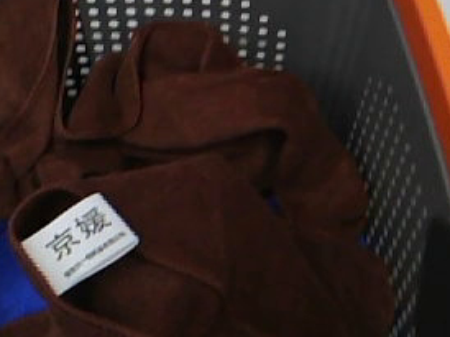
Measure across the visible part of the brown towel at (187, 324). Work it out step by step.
Real size ≈ 16.4 cm
Edge pixels: (10, 324), (390, 324)
Apparent size = 390 - 10 = 380 px
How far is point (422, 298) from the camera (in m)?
0.120
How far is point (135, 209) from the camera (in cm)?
32.4
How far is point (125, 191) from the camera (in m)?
0.331
